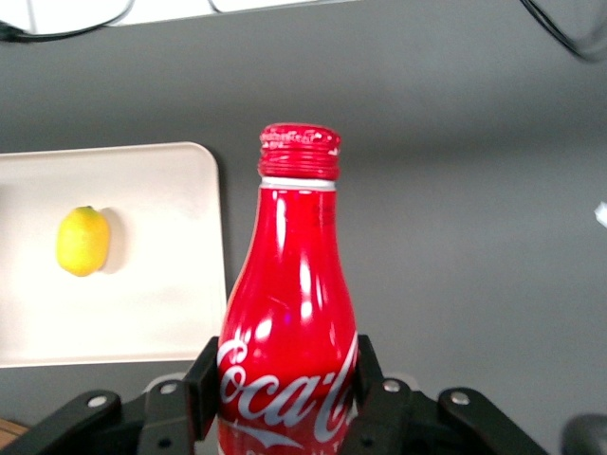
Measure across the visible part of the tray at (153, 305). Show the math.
True span ≈ 26.9 cm
Opposite edges: (105, 148), (114, 361)
Span in pixels = √((114 - 105)² + (361 - 148)²) = 213 px
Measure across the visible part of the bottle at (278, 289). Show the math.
True span ≈ 3.7 cm
Opposite edges: (233, 289), (347, 289)
Span in pixels = 347 - 233 = 114 px
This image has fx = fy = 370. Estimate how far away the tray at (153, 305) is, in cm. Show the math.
Depth = focal length × true span / span in pixels = 370 × 26.9 / 213 = 46.7 cm
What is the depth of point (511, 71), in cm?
43.4
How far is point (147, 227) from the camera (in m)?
0.453
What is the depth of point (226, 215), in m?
0.450
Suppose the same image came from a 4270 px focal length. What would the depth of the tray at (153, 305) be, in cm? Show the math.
Depth = focal length × true span / span in pixels = 4270 × 26.9 / 213 = 539.3 cm
